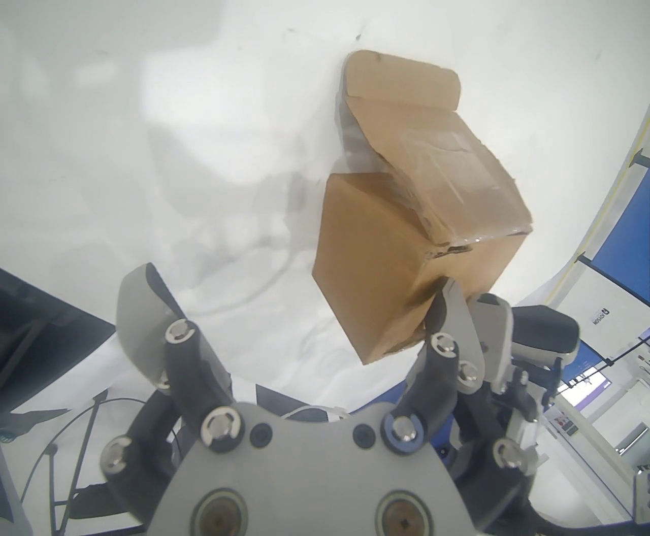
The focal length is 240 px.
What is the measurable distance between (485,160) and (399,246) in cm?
7.4

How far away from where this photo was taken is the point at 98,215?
4.21 inches

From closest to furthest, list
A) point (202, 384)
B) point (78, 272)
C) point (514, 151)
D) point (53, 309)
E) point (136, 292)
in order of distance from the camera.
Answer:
point (202, 384), point (136, 292), point (78, 272), point (514, 151), point (53, 309)

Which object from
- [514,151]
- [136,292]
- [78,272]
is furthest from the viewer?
[514,151]

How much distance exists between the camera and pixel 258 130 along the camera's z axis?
112 mm

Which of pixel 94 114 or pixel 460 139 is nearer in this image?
pixel 94 114

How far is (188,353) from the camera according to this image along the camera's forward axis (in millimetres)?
78

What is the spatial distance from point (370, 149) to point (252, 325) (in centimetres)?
15.5

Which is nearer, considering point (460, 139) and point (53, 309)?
point (460, 139)

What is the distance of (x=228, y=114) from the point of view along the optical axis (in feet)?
0.340

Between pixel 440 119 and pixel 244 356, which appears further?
pixel 244 356

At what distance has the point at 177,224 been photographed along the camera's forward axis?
0.409 feet

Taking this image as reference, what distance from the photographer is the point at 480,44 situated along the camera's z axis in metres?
0.127

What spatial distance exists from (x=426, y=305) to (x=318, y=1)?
14.2 centimetres

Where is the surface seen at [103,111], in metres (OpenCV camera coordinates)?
(-0.080, -0.059, 0.086)

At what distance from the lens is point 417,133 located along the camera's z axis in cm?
11.5

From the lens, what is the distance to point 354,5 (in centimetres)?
9.5

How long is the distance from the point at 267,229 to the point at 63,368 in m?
0.650

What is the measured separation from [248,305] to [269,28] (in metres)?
0.157

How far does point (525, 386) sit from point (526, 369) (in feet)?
0.231

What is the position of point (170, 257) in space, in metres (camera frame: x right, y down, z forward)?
(-0.081, -0.006, 0.134)

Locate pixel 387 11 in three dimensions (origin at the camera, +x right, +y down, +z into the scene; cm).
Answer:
(3.2, -11.5, 10.1)

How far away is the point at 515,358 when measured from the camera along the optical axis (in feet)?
0.637
